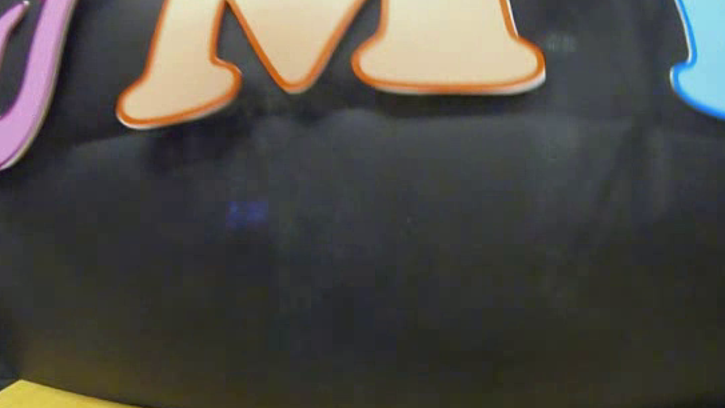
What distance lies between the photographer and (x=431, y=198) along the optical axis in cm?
31.5

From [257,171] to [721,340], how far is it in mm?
457

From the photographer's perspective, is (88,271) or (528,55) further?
(88,271)

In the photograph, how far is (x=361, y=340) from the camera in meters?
0.33

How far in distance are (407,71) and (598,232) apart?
0.670 feet

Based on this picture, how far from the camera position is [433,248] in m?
0.32

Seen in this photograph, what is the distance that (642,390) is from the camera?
0.966 ft

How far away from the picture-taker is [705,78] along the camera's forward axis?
0.28m

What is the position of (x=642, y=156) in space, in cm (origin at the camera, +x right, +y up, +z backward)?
(21.6, 5.7, -28.8)

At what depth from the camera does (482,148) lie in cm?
30.8

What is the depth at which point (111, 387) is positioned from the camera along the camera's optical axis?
39.0 cm

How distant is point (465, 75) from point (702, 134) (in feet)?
0.69

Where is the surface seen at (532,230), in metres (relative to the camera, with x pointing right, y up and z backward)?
(0.127, -0.019, -0.304)

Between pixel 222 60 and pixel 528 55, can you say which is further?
pixel 222 60

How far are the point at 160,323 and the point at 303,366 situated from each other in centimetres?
15.2

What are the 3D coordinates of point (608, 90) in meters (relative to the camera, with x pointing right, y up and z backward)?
(0.185, 0.116, -0.292)

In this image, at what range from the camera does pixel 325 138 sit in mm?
325

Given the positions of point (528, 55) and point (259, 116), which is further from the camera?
point (259, 116)

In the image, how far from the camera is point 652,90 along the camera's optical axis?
0.28m

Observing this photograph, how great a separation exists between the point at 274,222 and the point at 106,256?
7.70 inches

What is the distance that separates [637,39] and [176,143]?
397mm
